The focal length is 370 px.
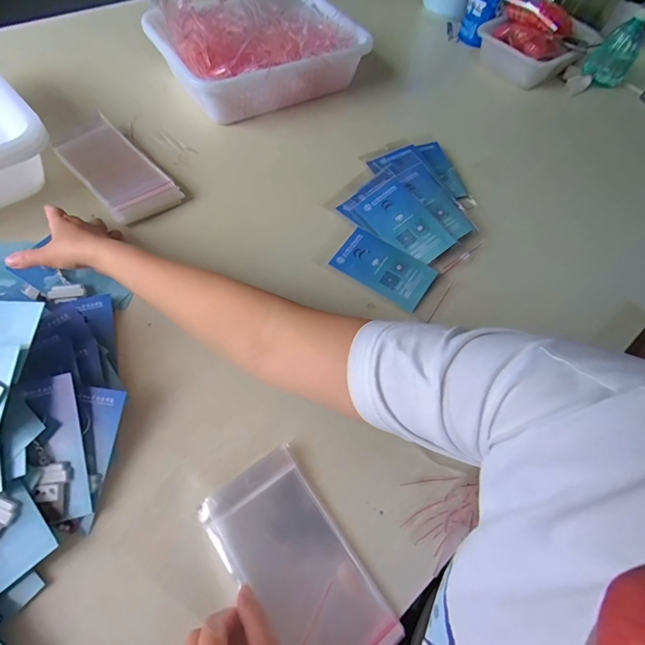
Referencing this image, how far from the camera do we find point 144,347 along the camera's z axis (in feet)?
1.440

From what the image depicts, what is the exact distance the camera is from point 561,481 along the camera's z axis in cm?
19.3

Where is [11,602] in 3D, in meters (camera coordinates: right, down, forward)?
(-0.261, 0.235, 0.312)

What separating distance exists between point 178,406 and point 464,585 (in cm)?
30.5

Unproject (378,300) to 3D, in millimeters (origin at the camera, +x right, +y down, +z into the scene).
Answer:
(75, -29, 501)

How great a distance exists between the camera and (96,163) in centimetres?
55.6

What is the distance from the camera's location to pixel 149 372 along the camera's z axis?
1.371 feet

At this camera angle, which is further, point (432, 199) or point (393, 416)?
point (432, 199)

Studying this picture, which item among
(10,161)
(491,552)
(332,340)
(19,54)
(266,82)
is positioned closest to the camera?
(491,552)

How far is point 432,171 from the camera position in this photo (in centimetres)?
60.6

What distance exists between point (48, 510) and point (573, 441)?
42.5 centimetres

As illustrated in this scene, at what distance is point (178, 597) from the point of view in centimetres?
33.9

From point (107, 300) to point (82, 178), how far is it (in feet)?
0.747

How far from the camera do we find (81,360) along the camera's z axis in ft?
1.284

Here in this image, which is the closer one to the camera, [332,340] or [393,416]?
[393,416]

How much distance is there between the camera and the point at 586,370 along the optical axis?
0.206 meters

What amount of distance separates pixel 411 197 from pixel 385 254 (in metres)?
0.105

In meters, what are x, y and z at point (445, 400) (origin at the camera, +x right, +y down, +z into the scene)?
(0.080, 0.051, 0.241)

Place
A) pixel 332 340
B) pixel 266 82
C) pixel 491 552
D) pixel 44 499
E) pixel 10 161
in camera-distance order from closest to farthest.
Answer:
pixel 491 552
pixel 332 340
pixel 44 499
pixel 10 161
pixel 266 82

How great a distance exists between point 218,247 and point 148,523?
1.134ft

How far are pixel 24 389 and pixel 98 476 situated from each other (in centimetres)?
11.2

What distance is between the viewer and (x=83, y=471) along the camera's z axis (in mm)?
357

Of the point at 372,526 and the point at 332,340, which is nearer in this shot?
the point at 332,340
